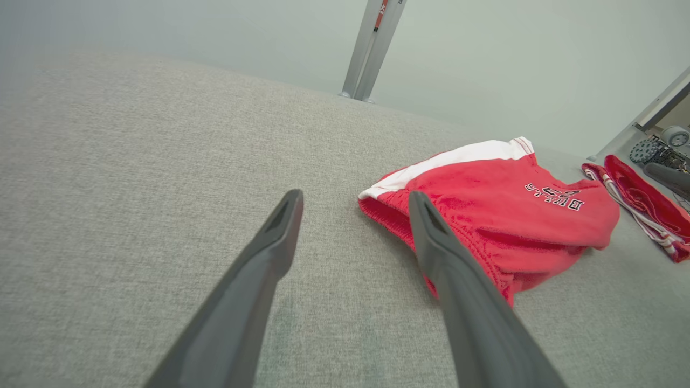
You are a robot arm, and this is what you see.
depth at pixel <278, 229>: 84 millimeters
depth at pixel <288, 114>: 295 millimeters
depth at pixel <381, 169>: 265 millimeters
depth at pixel <291, 29>: 583 millimeters
depth at pixel <78, 97>: 227 millimeters
depth at pixel <455, 258>: 78 millimeters
camera depth of pixel <145, 123>: 222 millimeters
pixel <291, 29>–pixel <278, 229> distance: 625 millimeters
